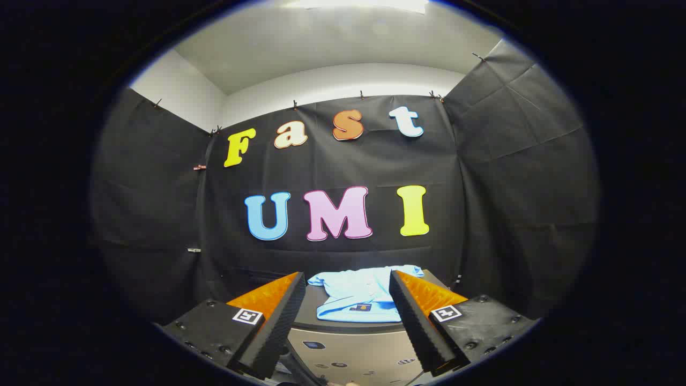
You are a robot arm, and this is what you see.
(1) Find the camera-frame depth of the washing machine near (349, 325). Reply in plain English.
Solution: The z-distance from the camera to the washing machine near (349, 325) is 257 millimeters.
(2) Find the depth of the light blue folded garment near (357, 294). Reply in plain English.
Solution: The z-distance from the camera to the light blue folded garment near (357, 294) is 374 millimeters.
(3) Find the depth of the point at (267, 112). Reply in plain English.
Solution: The z-distance from the camera to the point at (267, 112) is 1243 millimeters.
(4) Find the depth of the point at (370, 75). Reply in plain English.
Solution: The z-distance from the camera to the point at (370, 75) is 1199 millimeters.
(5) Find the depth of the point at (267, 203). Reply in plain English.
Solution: The z-distance from the camera to the point at (267, 203) is 971 millimeters.
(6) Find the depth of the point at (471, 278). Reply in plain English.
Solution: The z-distance from the camera to the point at (471, 278) is 699 millimeters.
